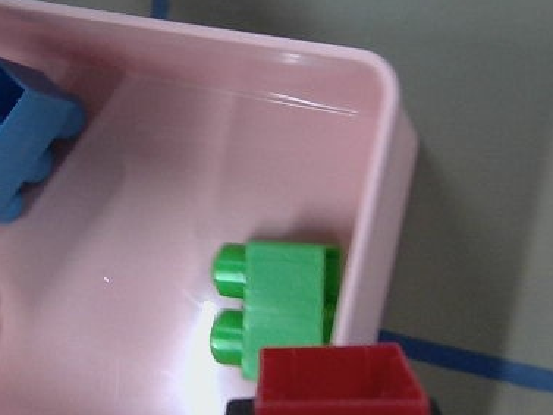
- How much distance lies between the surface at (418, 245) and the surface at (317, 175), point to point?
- ~6.0 cm
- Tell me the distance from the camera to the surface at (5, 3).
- ~28.4 cm
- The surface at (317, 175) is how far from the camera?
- ~33.7 cm
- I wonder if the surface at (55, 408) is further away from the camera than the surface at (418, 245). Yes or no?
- yes
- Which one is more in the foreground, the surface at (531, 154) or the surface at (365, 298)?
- the surface at (365, 298)
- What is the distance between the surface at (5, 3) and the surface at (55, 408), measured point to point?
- ~22.6 cm
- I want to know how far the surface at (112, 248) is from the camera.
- ~38.0 cm
